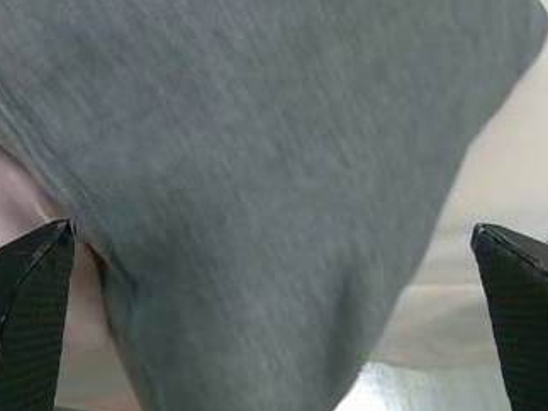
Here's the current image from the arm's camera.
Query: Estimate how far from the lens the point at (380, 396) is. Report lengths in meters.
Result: Roughly 0.75 meters from the viewpoint.
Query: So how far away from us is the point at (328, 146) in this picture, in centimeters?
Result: Looks like 18 centimeters.
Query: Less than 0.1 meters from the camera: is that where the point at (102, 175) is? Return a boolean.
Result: false
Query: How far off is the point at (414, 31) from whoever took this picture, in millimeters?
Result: About 205 millimeters from the camera.
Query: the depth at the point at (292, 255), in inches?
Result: About 7 inches.
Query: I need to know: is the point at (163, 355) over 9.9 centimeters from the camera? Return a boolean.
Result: true
